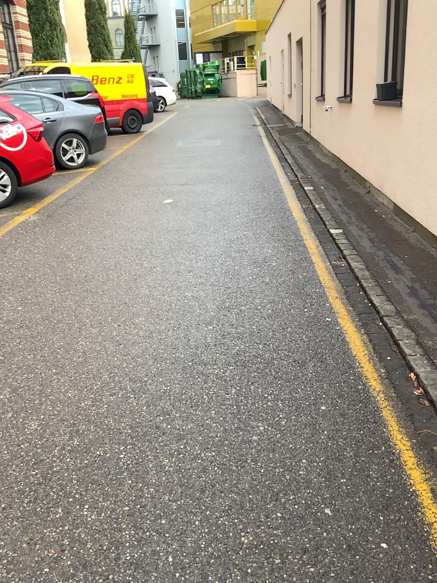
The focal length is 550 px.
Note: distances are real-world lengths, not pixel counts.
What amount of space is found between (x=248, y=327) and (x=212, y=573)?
1906mm

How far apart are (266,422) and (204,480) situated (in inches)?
19.0

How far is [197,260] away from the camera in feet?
15.7

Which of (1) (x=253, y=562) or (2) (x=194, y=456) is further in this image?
(2) (x=194, y=456)

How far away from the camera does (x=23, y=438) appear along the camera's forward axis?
253cm

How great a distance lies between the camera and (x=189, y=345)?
3357 mm

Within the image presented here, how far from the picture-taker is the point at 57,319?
3771 mm

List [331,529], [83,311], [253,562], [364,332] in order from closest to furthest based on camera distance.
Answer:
[253,562], [331,529], [364,332], [83,311]

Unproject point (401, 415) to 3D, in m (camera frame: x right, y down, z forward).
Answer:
(0.87, 0.59, 2.61)

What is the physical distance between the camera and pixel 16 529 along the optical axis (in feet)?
6.61

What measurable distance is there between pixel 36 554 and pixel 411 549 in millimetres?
1292

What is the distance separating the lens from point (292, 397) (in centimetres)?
280

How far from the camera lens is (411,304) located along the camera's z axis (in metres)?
3.70

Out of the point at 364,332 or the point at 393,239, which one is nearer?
the point at 364,332

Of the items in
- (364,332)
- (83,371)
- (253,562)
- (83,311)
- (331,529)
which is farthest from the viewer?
(83,311)

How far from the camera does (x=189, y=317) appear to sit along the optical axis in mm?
3749

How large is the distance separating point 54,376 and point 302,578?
179cm

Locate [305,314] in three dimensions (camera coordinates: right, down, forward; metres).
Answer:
(0.59, 0.16, 3.73)

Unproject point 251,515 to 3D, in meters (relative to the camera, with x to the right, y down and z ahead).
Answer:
(0.12, 0.84, 2.04)

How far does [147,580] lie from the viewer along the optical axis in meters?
1.79

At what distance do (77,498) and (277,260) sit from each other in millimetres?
2967

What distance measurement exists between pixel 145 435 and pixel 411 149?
12.0 feet

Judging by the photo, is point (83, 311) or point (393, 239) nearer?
point (83, 311)
